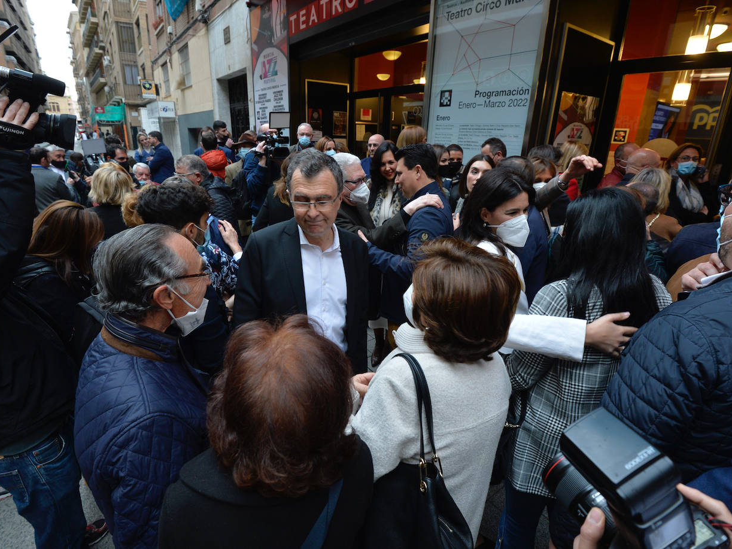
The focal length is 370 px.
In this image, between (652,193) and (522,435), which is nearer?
(522,435)

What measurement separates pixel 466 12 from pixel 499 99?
130 cm

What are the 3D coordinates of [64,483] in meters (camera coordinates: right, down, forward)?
(-1.33, 0.92, 1.61)

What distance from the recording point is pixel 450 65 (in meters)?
5.38

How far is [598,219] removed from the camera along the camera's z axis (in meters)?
1.42

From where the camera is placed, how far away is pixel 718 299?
1.08m

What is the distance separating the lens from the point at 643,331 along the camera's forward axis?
1197 millimetres

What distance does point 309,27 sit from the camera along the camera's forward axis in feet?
27.0

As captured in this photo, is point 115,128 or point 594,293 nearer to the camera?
point 594,293

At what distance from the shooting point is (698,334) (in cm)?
104

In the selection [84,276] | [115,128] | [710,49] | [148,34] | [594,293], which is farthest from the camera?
[115,128]

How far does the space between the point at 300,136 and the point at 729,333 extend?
540 cm

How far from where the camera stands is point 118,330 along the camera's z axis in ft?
3.79

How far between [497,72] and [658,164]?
2.17 m

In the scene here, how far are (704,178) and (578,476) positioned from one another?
16.1 feet

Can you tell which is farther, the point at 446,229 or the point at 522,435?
the point at 446,229

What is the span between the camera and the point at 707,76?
14.9 ft

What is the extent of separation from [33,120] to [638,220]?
2332mm

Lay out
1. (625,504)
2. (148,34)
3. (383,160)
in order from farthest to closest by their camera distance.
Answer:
(148,34)
(383,160)
(625,504)

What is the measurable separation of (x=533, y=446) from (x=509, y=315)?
78 cm

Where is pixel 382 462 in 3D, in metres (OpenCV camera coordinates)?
(0.05, 0.53, 1.05)

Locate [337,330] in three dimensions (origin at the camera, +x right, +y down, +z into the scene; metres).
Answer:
(-0.17, 0.32, 2.10)

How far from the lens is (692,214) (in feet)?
12.4
